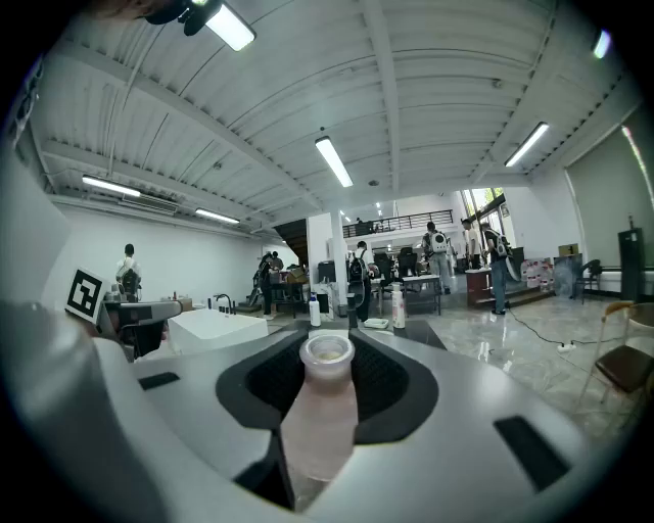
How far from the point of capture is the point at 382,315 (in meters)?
3.387

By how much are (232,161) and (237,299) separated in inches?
193.34

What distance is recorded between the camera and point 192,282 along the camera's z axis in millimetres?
3995

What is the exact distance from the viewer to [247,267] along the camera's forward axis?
5.951m

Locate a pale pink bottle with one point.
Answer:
(318, 419)

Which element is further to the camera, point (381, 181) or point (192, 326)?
point (381, 181)

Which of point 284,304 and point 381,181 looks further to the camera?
point 284,304

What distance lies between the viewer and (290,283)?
431.5 cm

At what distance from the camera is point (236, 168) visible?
2434 mm

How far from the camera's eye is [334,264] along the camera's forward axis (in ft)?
13.981

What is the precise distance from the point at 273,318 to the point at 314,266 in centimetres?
190.8

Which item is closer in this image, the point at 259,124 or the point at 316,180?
the point at 259,124

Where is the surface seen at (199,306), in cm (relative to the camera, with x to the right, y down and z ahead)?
(-355.5, 143.0, 346.3)

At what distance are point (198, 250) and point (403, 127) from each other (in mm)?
6229

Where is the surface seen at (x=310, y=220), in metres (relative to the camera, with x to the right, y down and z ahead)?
(-0.560, -1.130, 4.823)

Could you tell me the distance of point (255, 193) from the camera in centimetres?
349.8

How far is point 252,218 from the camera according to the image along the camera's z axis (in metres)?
4.745

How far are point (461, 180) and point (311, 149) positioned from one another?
3.789 m
